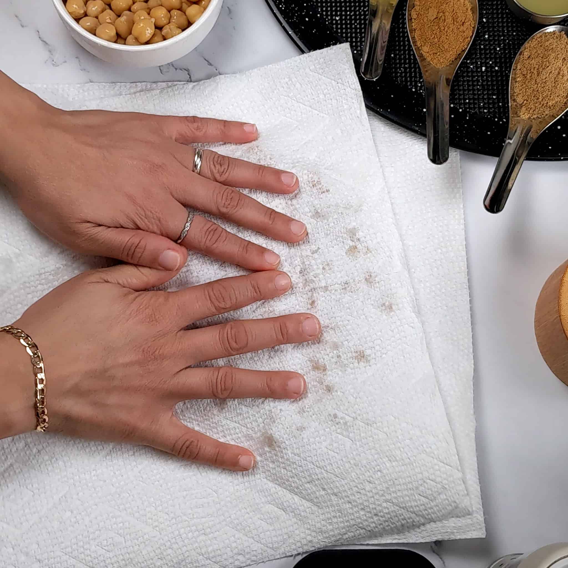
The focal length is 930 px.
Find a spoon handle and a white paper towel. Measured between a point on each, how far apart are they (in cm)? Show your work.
Spoon handle: pixel (508, 166), depth ≈ 56.9 cm
White paper towel: pixel (435, 296), depth ≈ 57.6 cm
Difference across the image ≈ 9.1 cm
Depth difference = 57.6 - 56.9 = 0.7 cm
Total distance = √(difference across the image² + depth difference²) = √(9.1² + 0.7²) = 9.1 cm
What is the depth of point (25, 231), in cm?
56.9
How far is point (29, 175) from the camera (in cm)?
54.5
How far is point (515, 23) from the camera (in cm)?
59.6
